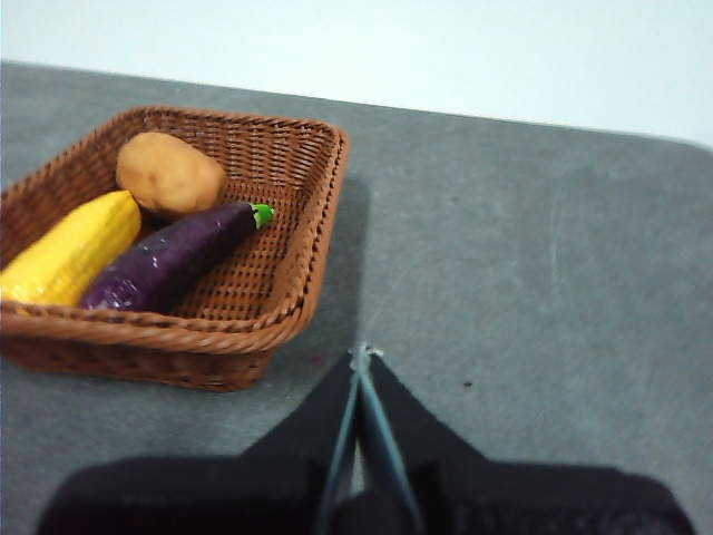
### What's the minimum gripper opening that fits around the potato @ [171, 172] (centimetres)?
5.4 centimetres

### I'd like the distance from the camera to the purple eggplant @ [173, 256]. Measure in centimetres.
28.3 centimetres

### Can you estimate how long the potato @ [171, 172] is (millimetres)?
80 millimetres

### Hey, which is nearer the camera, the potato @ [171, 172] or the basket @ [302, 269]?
the basket

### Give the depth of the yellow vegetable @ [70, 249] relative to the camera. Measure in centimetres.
27.2 centimetres

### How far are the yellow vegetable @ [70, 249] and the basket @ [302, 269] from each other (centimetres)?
12.8 centimetres

